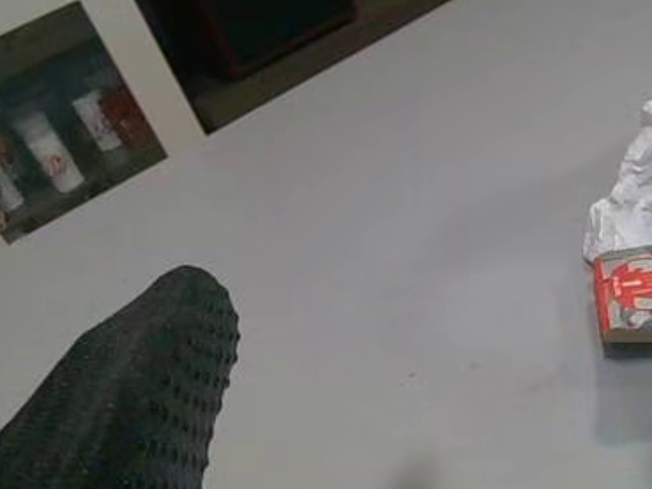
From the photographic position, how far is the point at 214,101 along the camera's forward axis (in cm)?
100.5

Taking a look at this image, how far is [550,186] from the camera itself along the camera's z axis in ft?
1.08

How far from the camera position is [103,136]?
3.245ft

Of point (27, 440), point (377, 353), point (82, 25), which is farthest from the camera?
point (82, 25)

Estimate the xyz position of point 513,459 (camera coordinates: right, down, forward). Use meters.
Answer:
(0.058, 0.067, 0.216)

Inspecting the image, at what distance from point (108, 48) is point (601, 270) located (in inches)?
31.65

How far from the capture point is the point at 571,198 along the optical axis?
0.32 meters

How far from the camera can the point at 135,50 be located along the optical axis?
0.92 m

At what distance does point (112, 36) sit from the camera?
909 mm

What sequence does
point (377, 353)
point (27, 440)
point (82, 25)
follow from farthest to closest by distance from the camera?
point (82, 25), point (377, 353), point (27, 440)

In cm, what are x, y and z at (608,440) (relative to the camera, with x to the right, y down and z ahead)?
(8.6, 6.0, 20.8)

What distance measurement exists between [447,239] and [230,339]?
9.23 inches

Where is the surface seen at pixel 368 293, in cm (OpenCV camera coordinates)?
(2.0, 2.2, 31.6)

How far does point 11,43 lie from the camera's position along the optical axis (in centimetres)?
90.5

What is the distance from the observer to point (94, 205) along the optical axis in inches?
22.01

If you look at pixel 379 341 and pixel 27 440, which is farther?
pixel 379 341

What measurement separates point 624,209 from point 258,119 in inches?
14.03

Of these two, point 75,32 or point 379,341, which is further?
point 75,32

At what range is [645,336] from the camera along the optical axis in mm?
216

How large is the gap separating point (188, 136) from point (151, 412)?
938 millimetres

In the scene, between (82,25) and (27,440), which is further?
(82,25)

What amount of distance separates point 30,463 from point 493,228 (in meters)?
0.28
